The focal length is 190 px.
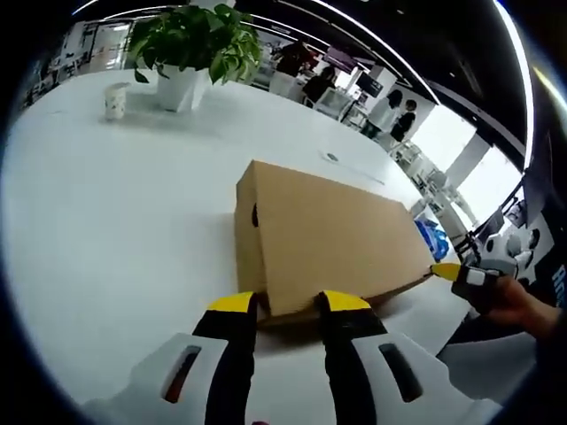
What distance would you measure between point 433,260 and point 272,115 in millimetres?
633

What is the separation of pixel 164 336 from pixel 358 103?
4.191 metres

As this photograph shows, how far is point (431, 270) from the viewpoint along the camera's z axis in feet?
0.723

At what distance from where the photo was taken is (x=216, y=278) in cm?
18.6

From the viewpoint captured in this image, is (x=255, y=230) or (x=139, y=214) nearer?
(x=255, y=230)

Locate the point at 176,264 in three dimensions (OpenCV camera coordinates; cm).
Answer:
(-12.5, 5.9, 17.3)

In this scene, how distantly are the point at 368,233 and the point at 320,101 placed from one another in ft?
8.648

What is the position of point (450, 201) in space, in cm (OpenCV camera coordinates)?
(200.7, -12.2, 170.8)

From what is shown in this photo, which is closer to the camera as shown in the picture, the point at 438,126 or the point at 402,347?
the point at 402,347

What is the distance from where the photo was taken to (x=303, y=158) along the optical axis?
0.459 meters

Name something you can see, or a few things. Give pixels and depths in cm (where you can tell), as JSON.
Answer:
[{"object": "white tabletop", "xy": [107, 222]}, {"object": "shoe box", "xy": [328, 234], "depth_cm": 16.3}, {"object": "potted plant", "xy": [197, 49]}]

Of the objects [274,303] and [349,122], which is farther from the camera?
[349,122]

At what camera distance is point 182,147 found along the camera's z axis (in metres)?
0.298

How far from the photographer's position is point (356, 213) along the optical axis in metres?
0.204

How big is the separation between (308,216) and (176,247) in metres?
0.153

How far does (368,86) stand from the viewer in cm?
296.7

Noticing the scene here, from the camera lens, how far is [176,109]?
0.363 m

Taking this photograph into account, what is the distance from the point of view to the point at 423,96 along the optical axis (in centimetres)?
403.3
